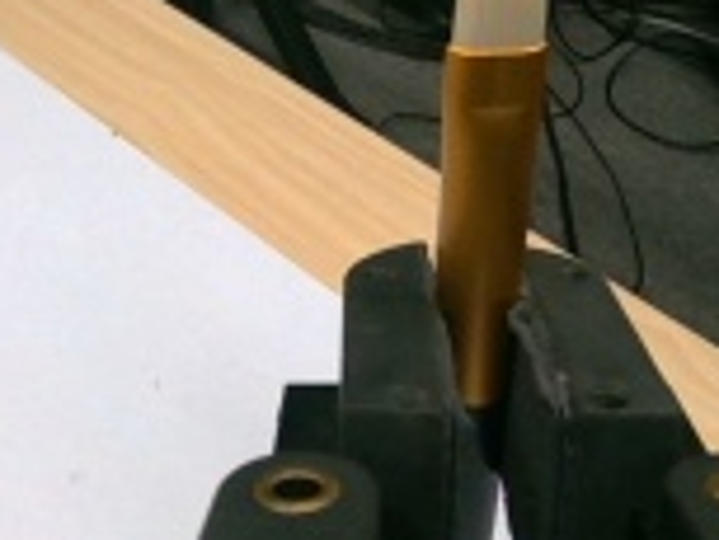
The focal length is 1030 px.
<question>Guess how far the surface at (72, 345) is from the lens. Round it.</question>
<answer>33 centimetres</answer>
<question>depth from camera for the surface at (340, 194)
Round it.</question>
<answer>43 centimetres</answer>
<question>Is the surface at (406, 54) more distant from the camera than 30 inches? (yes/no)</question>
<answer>yes</answer>
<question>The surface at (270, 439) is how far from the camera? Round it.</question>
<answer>31 centimetres</answer>
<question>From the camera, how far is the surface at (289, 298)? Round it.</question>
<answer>36 centimetres</answer>
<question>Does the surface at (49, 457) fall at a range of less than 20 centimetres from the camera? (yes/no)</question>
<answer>no</answer>
